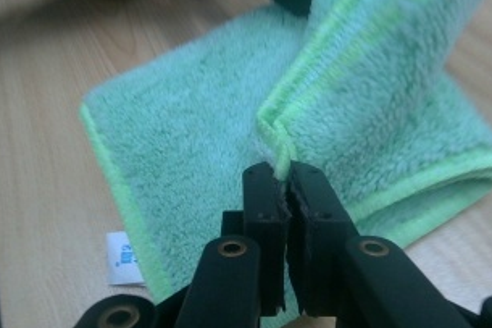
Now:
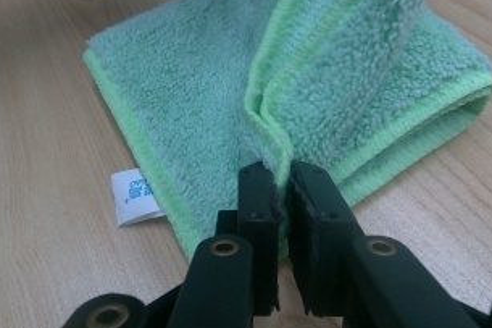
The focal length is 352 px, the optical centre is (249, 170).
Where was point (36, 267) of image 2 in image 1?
[64, 289]
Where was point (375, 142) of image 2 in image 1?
[396, 189]
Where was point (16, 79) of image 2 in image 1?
[41, 92]
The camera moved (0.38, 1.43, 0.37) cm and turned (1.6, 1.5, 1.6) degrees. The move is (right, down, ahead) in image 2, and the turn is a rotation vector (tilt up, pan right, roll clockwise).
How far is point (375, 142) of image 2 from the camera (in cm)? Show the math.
Match in image 1: (396, 189)
Lens distortion: small
With the camera's turn undone = (396, 189) rotated by (-1.6, -1.5, -1.6) degrees = (386, 195)
Parallax in y = 195 - 142 = 53 px
Pixels from centre = 195 - 170 = 25 px
Depth = (focal length × move down - pixels from centre × move ahead) / parallax = (352 × 1.43 - 25 × 0.37) / 53 = (503.36 - 9.25) / 53 = 494.11 / 53 = 9.3 cm
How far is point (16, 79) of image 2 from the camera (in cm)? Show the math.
Match in image 1: (41, 92)
Lens distortion: small
With the camera's turn undone = (41, 92) rotated by (-1.6, -1.5, -1.6) degrees = (28, 107)
Parallax in y = 107 - 79 = 28 px
Pixels from centre = 107 - 170 = -63 px
Depth = (focal length × move down - pixels from centre × move ahead) / parallax = (352 × 1.43 - (-63) × 0.37) / 28 = (503.36 - (-23.31)) / 28 = 526.67 / 28 = 18.8 cm
